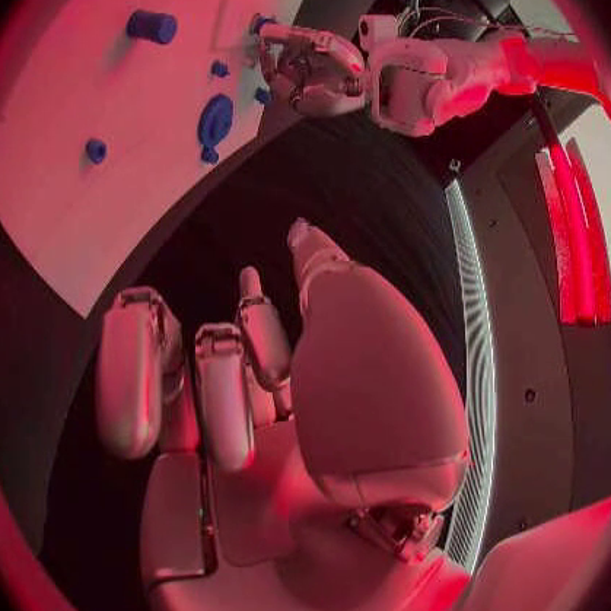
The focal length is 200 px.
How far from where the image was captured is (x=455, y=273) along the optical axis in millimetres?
1462

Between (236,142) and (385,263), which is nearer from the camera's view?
(236,142)

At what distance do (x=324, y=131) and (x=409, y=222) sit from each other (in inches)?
30.77

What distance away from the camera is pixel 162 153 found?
160mm

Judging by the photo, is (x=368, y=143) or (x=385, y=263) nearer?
(x=385, y=263)

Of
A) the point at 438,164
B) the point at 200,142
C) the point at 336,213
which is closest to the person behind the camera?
the point at 200,142

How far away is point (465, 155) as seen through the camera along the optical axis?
5.794ft

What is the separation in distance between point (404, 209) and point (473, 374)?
110.5cm

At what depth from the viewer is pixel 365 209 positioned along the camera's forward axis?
1.041 meters

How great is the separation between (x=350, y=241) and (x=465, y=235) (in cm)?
161.7

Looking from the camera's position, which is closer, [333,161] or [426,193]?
[333,161]

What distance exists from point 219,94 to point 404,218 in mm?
1379

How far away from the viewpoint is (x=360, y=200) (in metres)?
1.045

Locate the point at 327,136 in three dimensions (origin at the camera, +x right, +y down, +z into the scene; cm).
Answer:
(14.2, -88.6, 110.1)

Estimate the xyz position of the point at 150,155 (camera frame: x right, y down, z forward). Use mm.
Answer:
(-162, -126, 145)

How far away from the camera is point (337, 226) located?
2.897 feet

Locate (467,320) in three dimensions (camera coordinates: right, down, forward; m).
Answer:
(1.305, 0.096, 1.266)

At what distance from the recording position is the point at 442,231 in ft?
5.176

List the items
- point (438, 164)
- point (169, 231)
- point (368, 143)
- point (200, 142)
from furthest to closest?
point (438, 164) > point (368, 143) > point (169, 231) > point (200, 142)

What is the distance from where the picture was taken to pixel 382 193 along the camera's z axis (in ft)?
3.941

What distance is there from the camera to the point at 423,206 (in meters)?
1.508

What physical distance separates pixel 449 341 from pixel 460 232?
3.856 ft

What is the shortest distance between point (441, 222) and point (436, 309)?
3.225 ft
